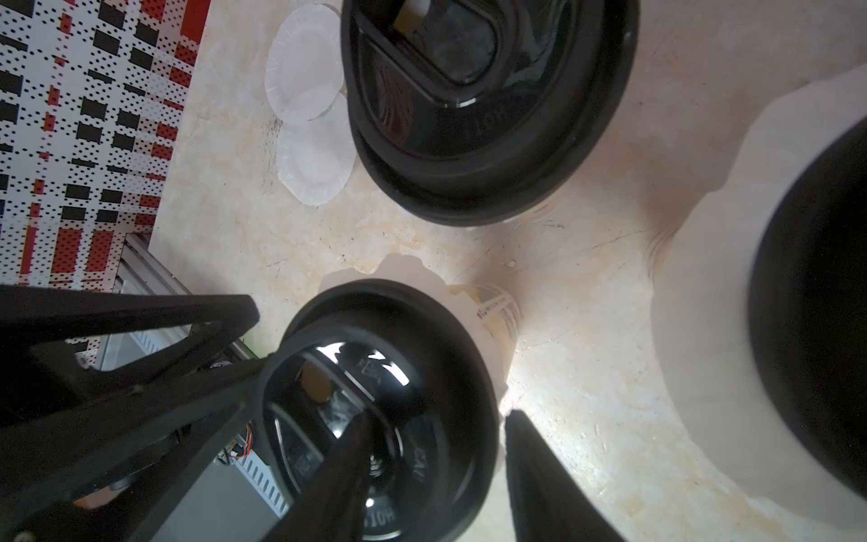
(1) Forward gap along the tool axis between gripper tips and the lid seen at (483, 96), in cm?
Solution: 3 cm
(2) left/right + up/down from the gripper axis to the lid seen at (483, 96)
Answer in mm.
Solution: right by 11 mm, up by 89 mm
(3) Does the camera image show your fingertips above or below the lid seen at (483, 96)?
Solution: below
